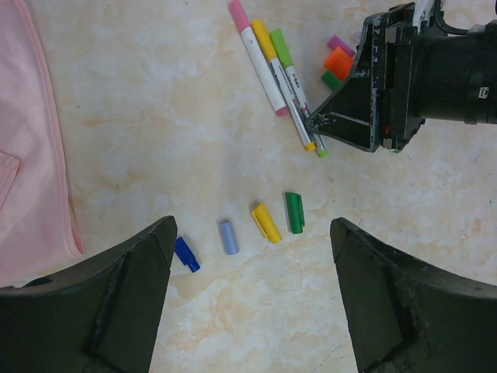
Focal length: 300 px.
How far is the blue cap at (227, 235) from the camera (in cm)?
28.2
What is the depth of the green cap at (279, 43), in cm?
30.8
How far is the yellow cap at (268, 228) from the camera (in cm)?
30.0
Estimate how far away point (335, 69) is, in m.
0.320
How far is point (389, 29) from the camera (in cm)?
19.3
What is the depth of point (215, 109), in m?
0.297
